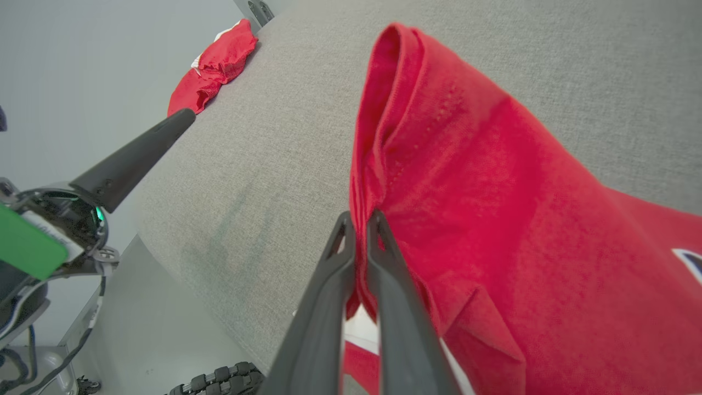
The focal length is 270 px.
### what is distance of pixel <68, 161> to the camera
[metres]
0.665 m

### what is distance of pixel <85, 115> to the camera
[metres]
0.665 m

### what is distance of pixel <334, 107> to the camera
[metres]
0.285 m

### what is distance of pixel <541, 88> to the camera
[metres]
0.200 m

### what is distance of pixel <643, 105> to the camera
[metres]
0.166 m

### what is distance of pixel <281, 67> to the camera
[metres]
0.378 m

